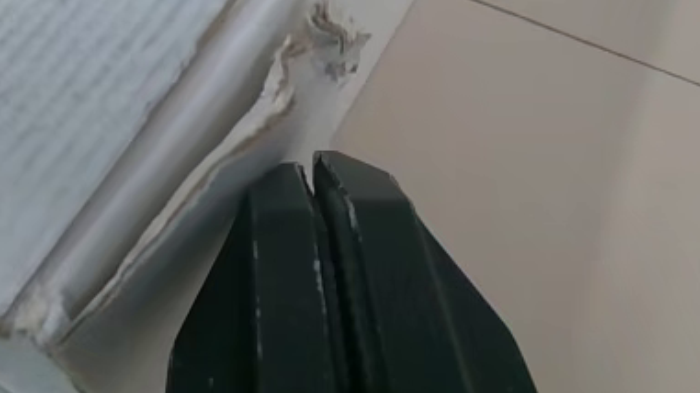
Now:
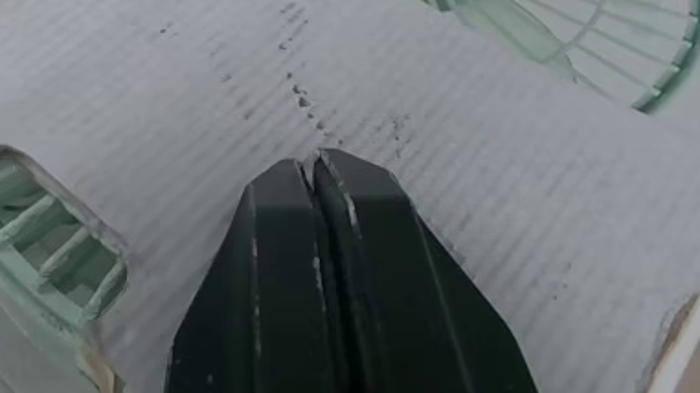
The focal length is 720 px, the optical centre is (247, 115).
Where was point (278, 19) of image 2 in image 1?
out of view
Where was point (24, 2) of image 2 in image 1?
out of view
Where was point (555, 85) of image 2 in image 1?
out of view
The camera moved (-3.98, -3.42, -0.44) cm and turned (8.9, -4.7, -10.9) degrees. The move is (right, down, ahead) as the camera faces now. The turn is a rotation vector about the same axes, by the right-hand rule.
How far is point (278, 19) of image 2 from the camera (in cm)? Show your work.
Same point in image 1: out of view, so can't triangulate
Estimated depth ≈ 12.2 cm
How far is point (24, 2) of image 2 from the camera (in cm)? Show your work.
Same point in image 1: out of view, so can't triangulate
Estimated depth ≈ 12.3 cm
